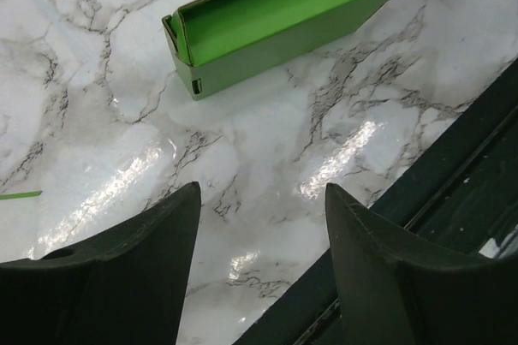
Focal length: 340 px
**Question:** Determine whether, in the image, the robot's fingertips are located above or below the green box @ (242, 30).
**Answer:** below

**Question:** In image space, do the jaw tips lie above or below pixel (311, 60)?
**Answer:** below

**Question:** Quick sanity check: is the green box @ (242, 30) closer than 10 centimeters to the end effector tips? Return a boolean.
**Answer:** true

